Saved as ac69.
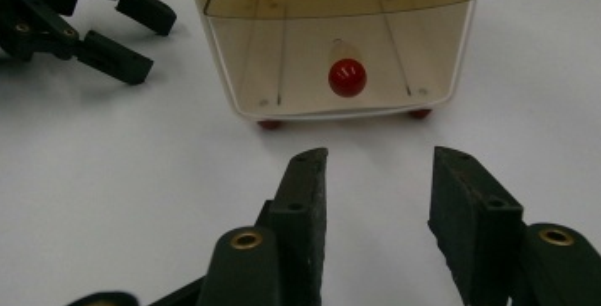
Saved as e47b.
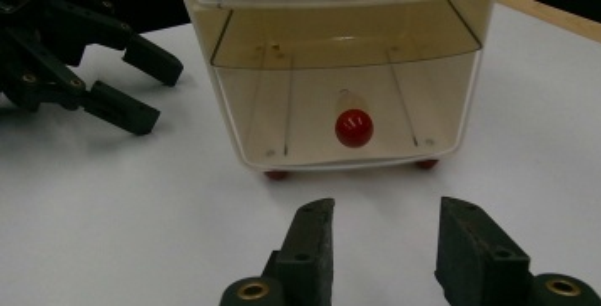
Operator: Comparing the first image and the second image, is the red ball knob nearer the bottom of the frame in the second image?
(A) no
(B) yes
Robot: B
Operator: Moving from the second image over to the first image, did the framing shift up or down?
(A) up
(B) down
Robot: B
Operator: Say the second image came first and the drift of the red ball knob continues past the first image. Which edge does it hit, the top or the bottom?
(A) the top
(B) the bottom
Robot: A
